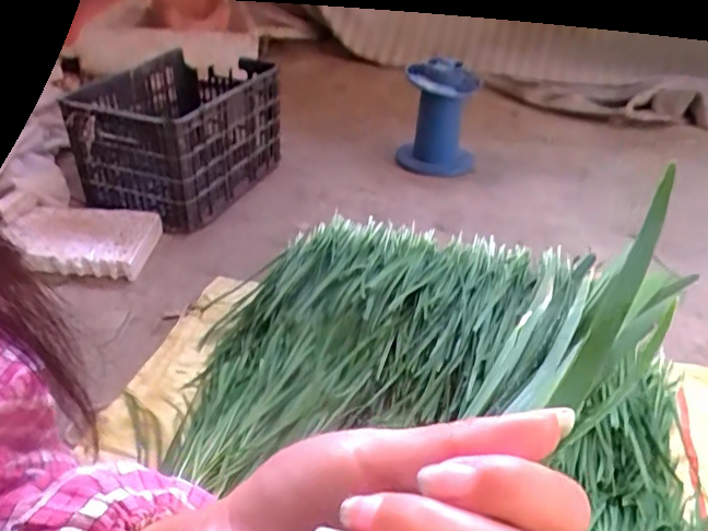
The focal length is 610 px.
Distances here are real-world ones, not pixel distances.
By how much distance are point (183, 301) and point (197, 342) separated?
6.76 inches

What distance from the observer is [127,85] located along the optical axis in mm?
1529

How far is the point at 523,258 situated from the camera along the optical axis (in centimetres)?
122.2

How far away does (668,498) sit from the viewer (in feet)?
3.00

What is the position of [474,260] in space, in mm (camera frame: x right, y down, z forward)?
(246, -10, 1244)

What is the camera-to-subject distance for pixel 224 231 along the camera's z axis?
5.607ft

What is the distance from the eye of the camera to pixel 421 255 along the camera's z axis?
48.27 inches

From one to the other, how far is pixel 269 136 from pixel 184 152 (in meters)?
0.40

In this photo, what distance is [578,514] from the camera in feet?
0.45

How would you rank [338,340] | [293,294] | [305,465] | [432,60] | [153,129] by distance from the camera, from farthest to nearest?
[432,60] → [153,129] → [293,294] → [338,340] → [305,465]

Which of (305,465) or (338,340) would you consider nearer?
(305,465)

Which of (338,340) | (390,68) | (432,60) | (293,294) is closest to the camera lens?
(338,340)

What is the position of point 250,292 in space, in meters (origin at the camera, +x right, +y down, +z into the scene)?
(-0.219, 0.057, 1.294)

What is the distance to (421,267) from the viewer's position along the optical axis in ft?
3.92

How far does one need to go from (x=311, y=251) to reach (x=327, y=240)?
54mm

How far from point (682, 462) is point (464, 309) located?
0.43 metres

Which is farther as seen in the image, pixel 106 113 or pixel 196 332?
pixel 106 113

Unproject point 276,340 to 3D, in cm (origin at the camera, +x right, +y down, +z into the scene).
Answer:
(-12.8, 12.4, 101.4)

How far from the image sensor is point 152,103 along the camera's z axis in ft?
5.48

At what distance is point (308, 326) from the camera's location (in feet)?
3.33

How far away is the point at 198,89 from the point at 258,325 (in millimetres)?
930

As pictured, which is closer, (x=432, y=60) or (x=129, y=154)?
(x=129, y=154)

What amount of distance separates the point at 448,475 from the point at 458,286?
100.9cm
